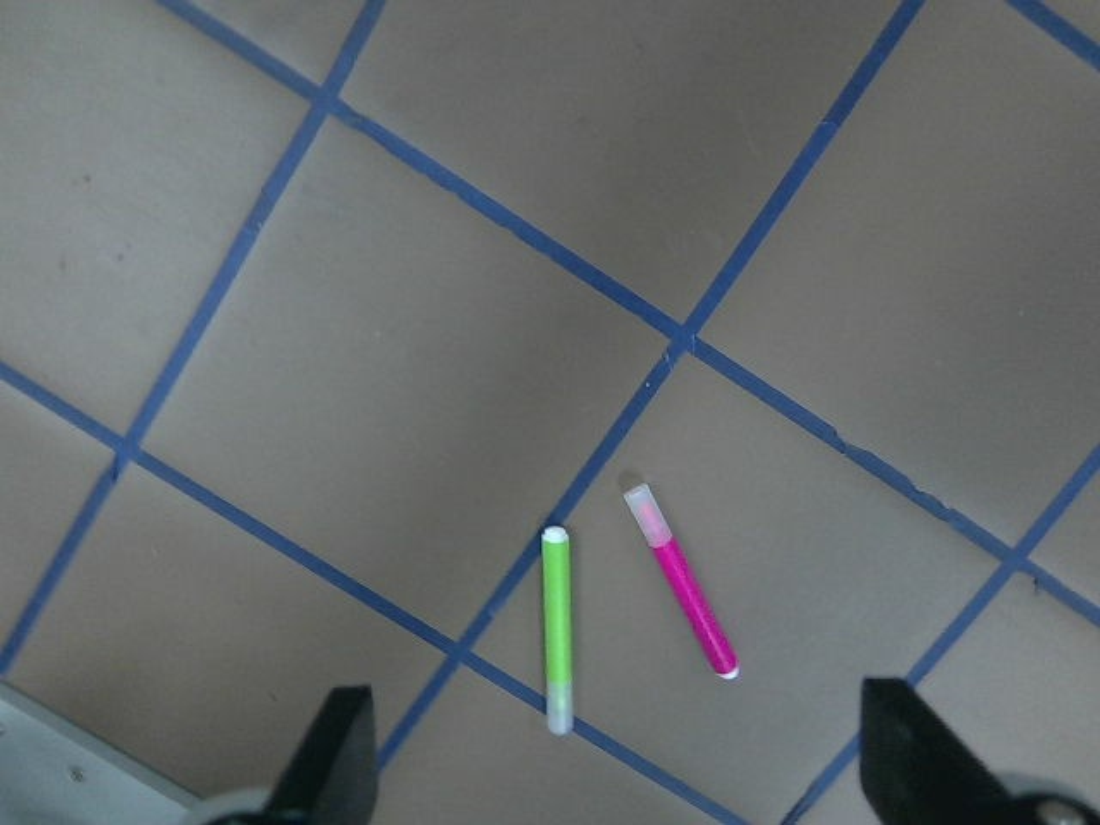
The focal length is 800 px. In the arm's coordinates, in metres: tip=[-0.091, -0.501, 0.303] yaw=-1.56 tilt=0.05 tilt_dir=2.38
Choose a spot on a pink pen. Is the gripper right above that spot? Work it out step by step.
Pink pen: pixel (715, 645)
Spot straight below the gripper: (594, 432)
Error right in the picture ~ 0.071 m
Error up in the picture ~ -0.132 m
Picture right, in the arm's axes = (cos(yaw), sin(yaw)) = (cos(-1.56), sin(-1.56)) = (0.011, -1.000)
Picture up, in the arm's axes = (-sin(yaw), cos(yaw)) = (1.000, 0.011)
Move = error right * picture right + error up * picture up = 0.071 * (0.011, -1.000) + (-0.132) * (1.000, 0.011) = (-0.131, -0.072) m
Goal = tip + move = (-0.091, -0.501) + (-0.131, -0.072) = (-0.222, -0.573) m
Distance to move = sqrt((-0.131)**2 + (-0.072)**2) = 0.149 m
Lined up (within 0.02 m)? 0.149 >= 0.02, so no
